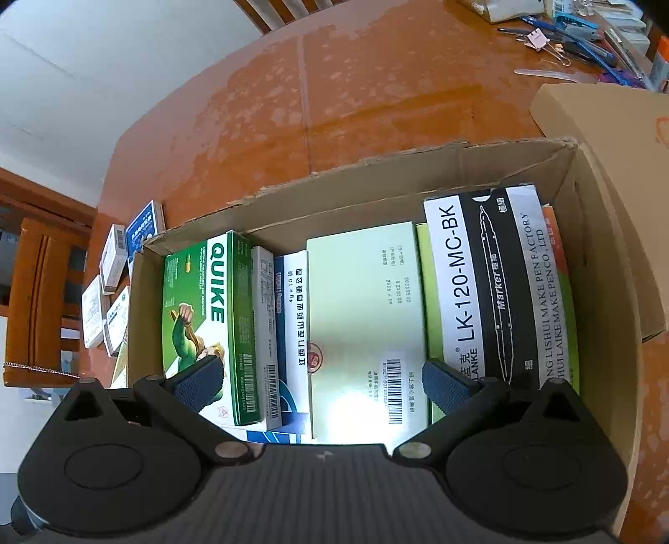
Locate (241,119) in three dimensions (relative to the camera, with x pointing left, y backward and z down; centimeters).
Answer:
(10.7, -35.4, -21.8)

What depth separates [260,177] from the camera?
313 millimetres

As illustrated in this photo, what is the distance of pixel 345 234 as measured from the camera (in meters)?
0.190

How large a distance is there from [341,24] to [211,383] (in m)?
0.475

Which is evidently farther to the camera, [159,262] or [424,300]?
[159,262]

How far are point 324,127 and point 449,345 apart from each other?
25.6cm

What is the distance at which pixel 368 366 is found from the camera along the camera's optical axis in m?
0.168

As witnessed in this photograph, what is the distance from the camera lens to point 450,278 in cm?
14.2

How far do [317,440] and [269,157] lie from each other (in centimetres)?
27.8

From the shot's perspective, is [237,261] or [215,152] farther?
[215,152]

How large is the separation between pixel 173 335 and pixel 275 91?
32.1 centimetres

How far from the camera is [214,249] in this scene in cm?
20.3

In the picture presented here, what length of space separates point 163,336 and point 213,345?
2.14 inches

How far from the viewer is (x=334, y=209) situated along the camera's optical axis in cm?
17.8

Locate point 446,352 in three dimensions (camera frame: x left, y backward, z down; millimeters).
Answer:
(-58, -136, 30)

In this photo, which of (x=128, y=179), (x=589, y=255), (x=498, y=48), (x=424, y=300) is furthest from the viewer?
(x=128, y=179)

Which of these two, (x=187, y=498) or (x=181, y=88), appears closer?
(x=187, y=498)

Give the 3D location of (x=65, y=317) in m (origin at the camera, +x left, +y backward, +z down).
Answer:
(0.657, -0.589, 0.075)

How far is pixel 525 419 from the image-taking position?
0.060m

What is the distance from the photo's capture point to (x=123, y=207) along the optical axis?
1.464 ft

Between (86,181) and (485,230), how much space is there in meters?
2.160

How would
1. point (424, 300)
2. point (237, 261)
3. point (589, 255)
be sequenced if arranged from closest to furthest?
point (589, 255), point (424, 300), point (237, 261)

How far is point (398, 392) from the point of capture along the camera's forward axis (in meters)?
0.158
